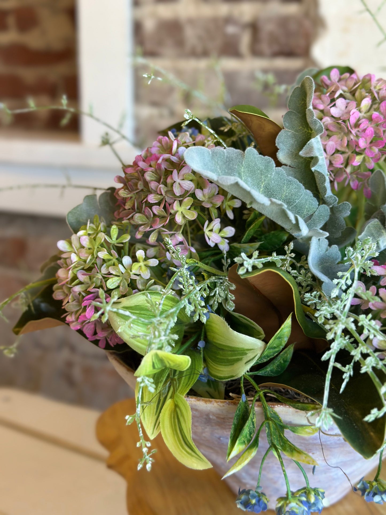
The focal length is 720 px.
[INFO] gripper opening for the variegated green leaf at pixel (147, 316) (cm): 5
